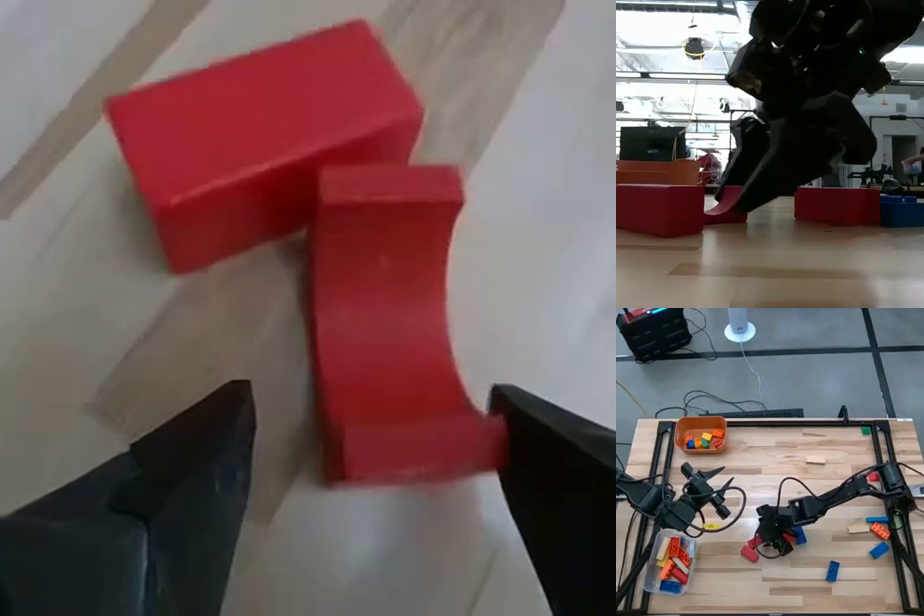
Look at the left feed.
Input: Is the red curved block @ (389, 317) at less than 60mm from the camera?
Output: no
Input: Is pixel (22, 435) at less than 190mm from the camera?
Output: yes
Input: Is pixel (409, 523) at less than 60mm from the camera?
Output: no
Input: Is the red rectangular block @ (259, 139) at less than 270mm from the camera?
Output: yes
